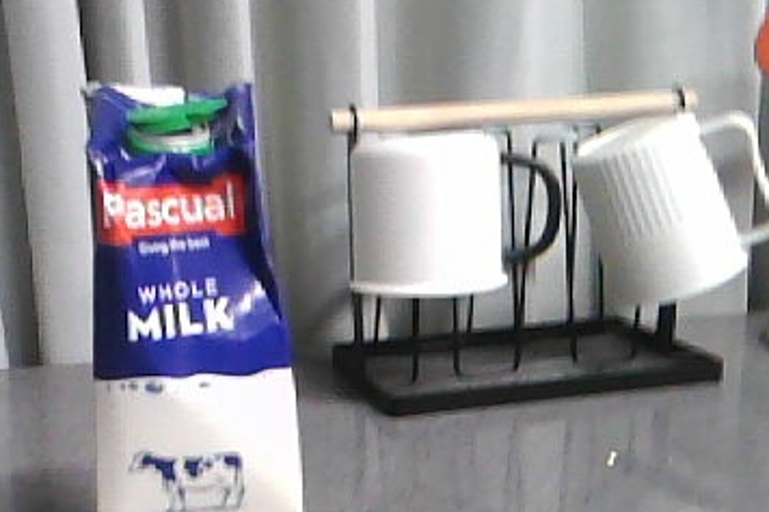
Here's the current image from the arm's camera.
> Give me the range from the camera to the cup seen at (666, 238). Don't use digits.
twenty-five inches
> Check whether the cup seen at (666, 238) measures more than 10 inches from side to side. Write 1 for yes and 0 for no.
0
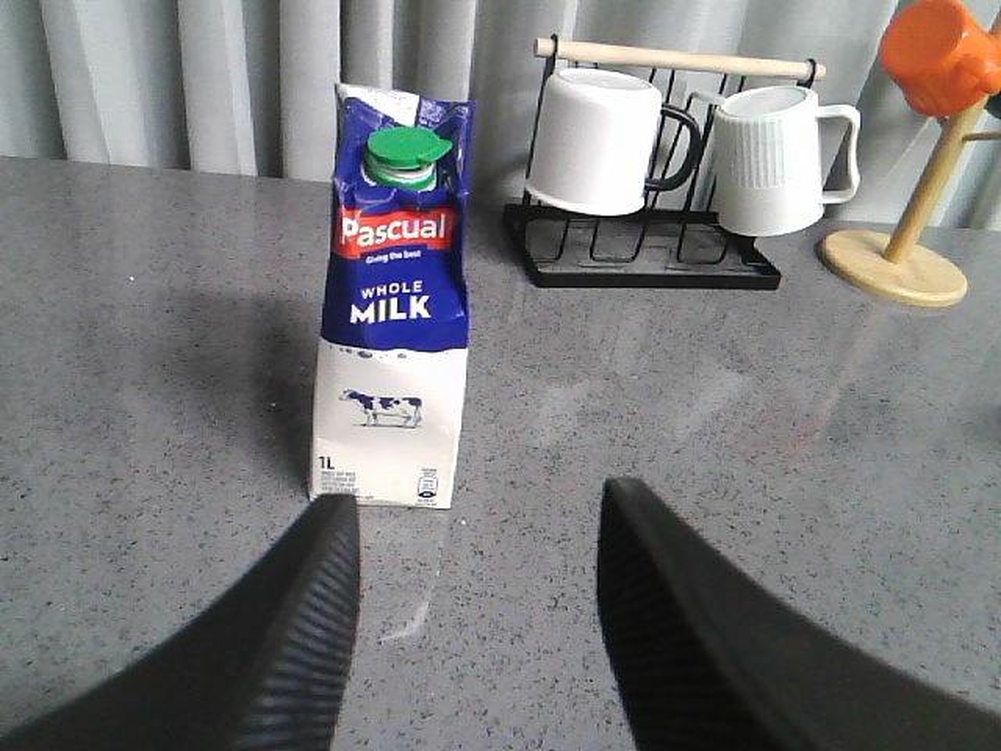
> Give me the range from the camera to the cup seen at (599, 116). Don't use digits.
twenty-one inches
